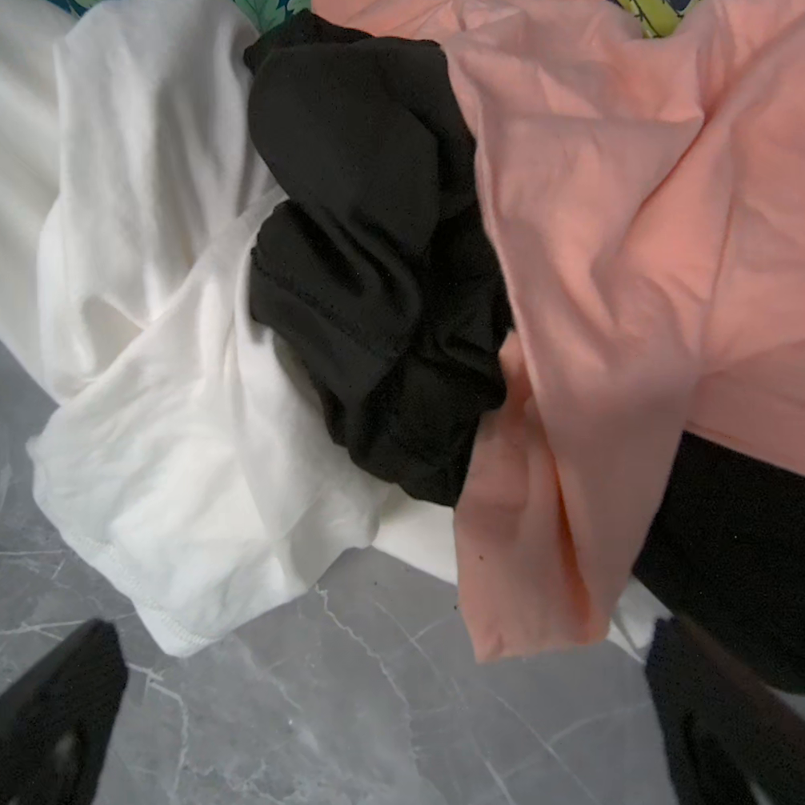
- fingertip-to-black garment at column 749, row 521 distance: 13.7 centimetres
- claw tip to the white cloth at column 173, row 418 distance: 11.7 centimetres
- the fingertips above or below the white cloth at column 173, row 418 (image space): below
